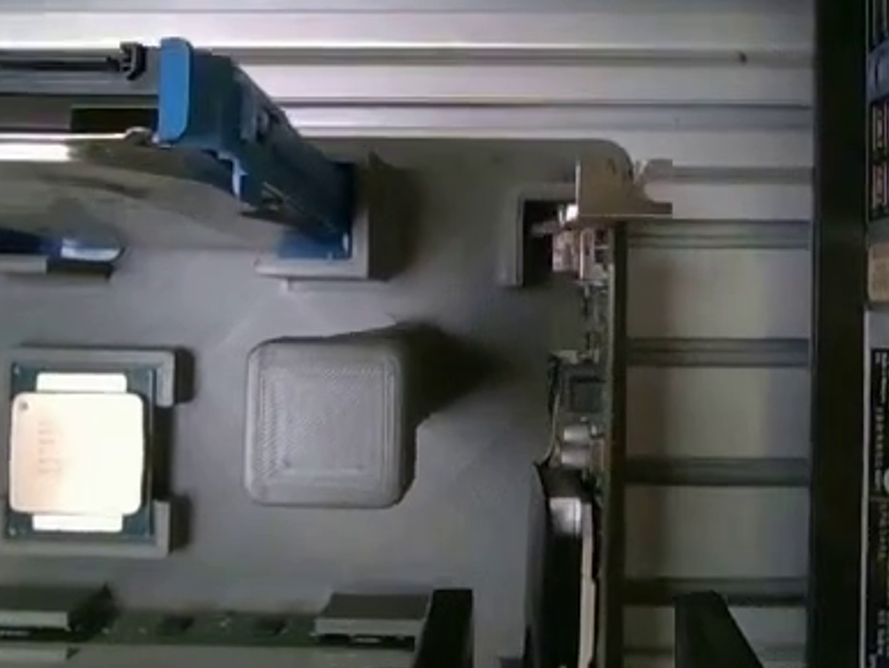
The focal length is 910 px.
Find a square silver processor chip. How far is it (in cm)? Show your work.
Location: (74, 441)
Opposite edges: (10, 458), (143, 458)
Span in pixels = 143 − 10 = 133 px
Actual span ≈ 4.3 cm
Depth = focal length × actual span / span in pixels = 910 × 4.3 / 133 = 29.4 cm
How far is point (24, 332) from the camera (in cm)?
29.9
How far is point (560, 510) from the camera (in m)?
0.221
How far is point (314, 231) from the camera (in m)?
0.248
